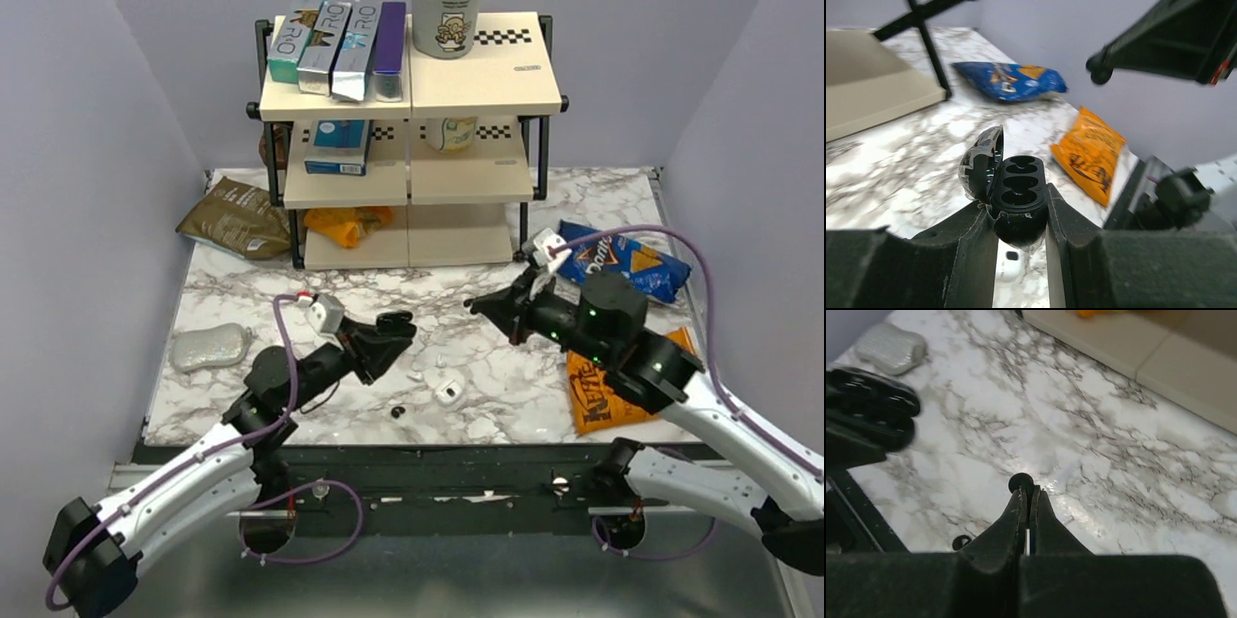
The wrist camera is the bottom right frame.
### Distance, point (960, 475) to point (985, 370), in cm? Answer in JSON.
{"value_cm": 18.9}

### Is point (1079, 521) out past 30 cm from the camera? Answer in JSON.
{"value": true}

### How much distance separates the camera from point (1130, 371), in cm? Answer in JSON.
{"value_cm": 44.8}

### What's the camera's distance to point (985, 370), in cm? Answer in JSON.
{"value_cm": 53.6}

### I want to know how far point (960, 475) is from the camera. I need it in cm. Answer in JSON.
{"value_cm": 47.1}

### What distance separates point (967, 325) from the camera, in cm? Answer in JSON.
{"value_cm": 58.9}

